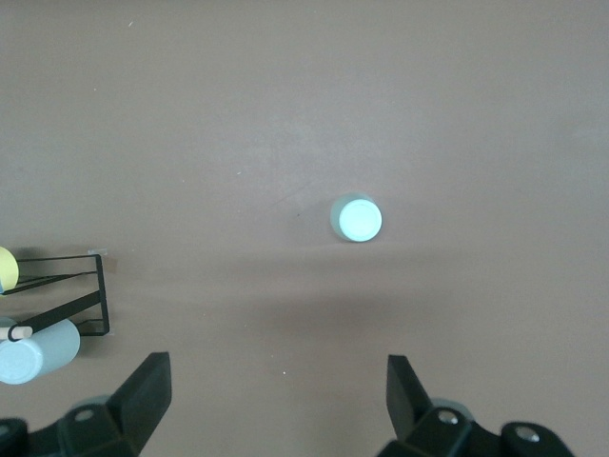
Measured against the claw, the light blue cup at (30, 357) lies left.
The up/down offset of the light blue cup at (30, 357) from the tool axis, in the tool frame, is 12.4 centimetres down.
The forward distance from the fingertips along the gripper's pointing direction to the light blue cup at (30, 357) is 26.4 centimetres.
